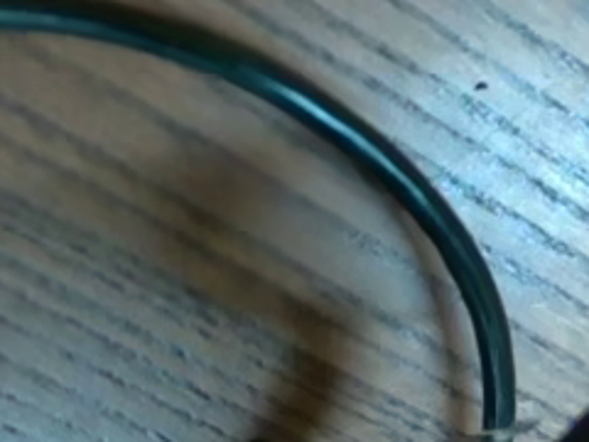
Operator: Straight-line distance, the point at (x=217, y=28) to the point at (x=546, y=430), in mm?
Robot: 82 millimetres.
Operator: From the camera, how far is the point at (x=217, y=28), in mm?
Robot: 111 millimetres.
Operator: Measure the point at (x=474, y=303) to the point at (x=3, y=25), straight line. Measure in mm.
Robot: 76 millimetres.
